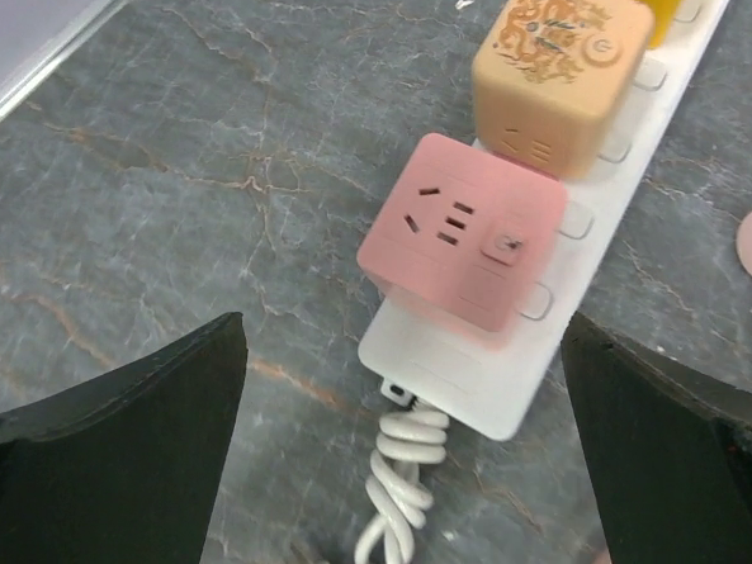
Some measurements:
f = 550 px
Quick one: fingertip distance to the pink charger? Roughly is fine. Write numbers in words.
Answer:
Five centimetres.
